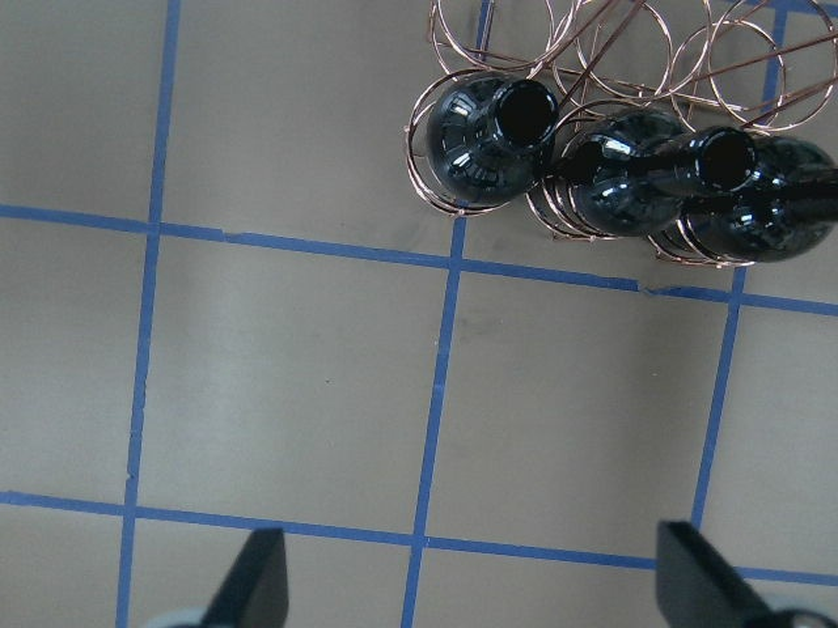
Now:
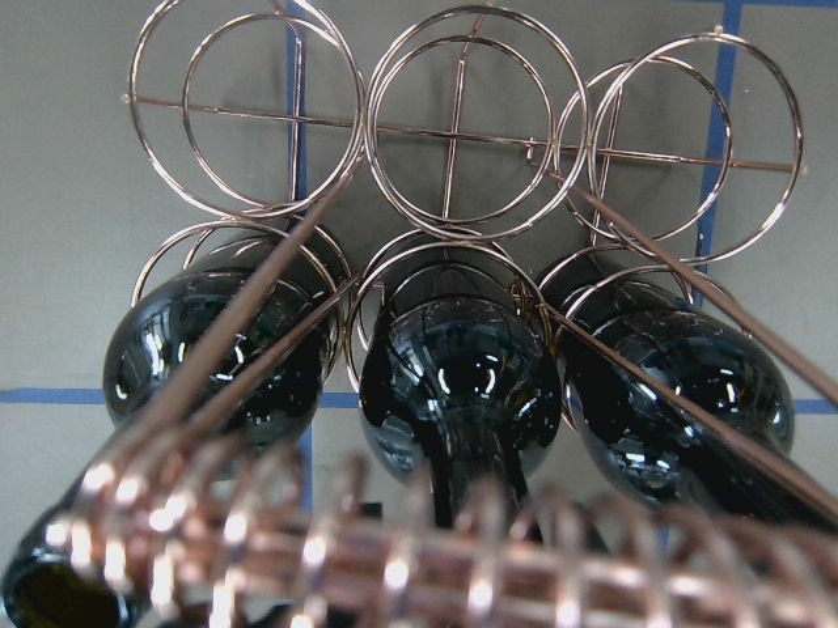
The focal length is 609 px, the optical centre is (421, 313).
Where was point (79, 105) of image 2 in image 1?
[334, 30]
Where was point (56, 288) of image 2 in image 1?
[291, 159]
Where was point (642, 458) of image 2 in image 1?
[750, 217]
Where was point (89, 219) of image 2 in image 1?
[325, 110]
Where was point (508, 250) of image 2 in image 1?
hidden
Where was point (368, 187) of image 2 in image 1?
hidden
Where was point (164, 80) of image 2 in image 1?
[396, 19]
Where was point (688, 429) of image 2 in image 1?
[783, 181]
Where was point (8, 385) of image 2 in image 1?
[238, 230]
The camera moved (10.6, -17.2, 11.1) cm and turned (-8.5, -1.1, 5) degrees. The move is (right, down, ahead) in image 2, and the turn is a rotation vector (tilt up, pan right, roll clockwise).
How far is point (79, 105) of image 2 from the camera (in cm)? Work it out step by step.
In image 1: (334, 30)
Lens distortion: small
Without the rotation = (334, 30) rotated by (8.5, 1.1, -5) degrees = (309, -78)
Shift in x = 309 − 79 = 230 px
Pixels from centre = 309 − 421 = -112 px
Depth = (focal length × move right − pixels from centre × move ahead) / shift = (609 × 10.6 − (-112) × 11.1) / 230 = (6455.4 − (-1243.2)) / 230 = 7698.6 / 230 = 33.5 cm
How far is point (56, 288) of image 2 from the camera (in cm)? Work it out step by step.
In image 1: (291, 159)
Lens distortion: small
Without the rotation = (291, 159) rotated by (8.5, 1.1, -5) degrees = (280, 72)
Shift in x = 280 − 56 = 224 px
Pixels from centre = 280 − 421 = -141 px
Depth = (focal length × move right − pixels from centre × move ahead) / shift = (609 × 10.6 − (-141) × 11.1) / 224 = (6455.4 − (-1565.1)) / 224 = 8020.5 / 224 = 35.8 cm
